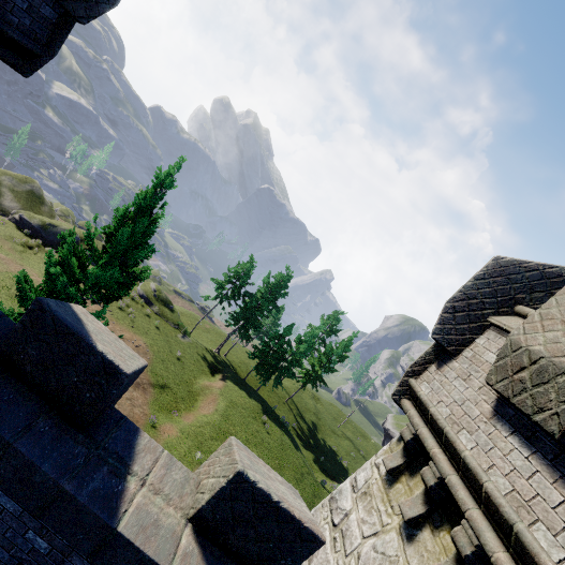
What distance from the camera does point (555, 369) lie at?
3.78 meters

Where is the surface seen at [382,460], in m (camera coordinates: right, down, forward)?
(1.72, 3.13, 6.07)

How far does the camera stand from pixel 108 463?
380cm

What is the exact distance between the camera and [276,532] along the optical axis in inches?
155

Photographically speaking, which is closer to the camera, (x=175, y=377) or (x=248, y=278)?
(x=175, y=377)

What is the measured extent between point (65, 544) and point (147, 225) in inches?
313

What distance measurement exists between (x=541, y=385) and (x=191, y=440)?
24.7 m

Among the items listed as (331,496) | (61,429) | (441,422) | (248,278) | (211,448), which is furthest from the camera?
(248,278)

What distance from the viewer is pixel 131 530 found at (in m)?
3.41

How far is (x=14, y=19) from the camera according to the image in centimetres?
517

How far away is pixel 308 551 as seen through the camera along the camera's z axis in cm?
396

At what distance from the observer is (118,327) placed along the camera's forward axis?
1236 inches

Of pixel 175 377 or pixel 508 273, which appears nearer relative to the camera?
pixel 508 273

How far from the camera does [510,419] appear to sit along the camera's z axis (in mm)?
4345

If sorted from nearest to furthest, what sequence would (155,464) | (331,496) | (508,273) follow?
(155,464) < (508,273) < (331,496)

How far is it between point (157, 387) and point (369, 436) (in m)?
42.4

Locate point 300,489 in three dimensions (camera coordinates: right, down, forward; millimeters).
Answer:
(1387, 16854, 27629)

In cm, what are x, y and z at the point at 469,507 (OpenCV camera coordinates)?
(210, 257, 400)

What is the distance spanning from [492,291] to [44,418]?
686 cm

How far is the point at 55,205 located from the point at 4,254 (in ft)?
120

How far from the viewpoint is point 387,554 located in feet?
15.8

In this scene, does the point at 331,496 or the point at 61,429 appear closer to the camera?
the point at 61,429

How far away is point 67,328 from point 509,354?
533 cm
